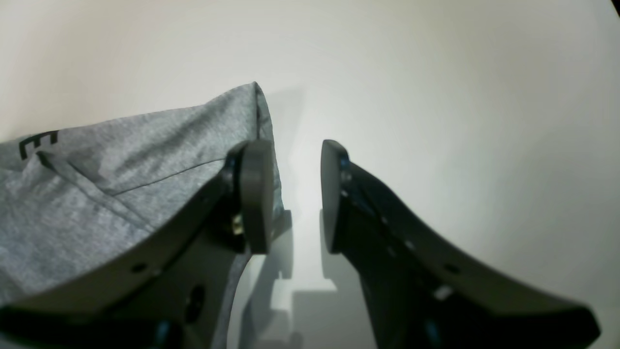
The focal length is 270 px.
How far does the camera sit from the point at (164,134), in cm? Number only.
18.8
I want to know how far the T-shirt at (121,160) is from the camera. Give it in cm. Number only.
18.9
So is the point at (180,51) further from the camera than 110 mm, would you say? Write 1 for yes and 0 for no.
1
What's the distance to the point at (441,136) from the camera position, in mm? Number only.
198
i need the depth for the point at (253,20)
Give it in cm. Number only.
22.0
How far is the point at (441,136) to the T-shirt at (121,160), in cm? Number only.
23.4
